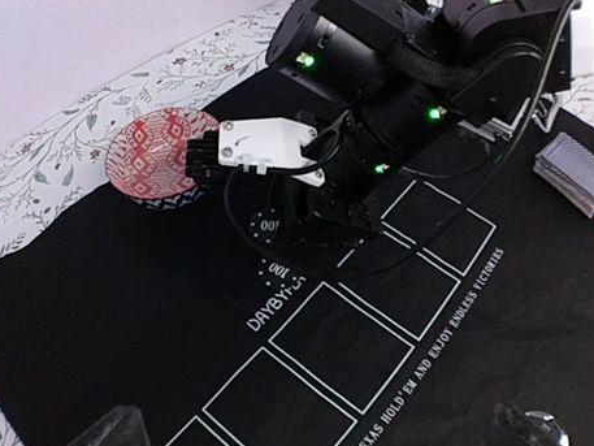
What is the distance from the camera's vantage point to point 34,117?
49.4cm

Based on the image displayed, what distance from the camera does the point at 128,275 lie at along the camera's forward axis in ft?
1.25

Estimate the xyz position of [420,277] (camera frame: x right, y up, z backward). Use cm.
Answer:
(10.8, -4.8, -37.7)

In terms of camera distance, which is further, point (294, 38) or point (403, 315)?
point (403, 315)

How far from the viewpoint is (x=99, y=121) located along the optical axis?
503mm

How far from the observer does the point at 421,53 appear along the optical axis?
221 millimetres

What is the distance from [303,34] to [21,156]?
43.0cm

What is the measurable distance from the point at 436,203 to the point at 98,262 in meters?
0.33

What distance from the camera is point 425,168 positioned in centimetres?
44.8

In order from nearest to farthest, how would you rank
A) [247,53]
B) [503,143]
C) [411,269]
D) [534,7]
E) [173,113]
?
[534,7]
[411,269]
[173,113]
[503,143]
[247,53]

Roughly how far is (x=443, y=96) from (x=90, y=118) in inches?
17.28

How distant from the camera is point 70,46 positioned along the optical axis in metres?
0.47

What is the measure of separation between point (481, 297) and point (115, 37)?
0.52m

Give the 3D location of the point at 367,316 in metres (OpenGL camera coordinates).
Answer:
(0.058, -0.077, -0.358)

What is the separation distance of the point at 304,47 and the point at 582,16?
0.15m

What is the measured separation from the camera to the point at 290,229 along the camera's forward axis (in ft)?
1.05

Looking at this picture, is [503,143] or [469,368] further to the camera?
[503,143]

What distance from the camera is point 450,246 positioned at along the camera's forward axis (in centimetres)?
39.5

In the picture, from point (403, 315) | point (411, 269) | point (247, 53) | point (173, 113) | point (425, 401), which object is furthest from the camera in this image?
point (247, 53)

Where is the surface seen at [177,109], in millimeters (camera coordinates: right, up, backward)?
(-121, 114, -428)

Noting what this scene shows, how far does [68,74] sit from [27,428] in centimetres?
41.4

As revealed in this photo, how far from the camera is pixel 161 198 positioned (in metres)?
0.36

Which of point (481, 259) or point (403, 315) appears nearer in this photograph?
point (403, 315)
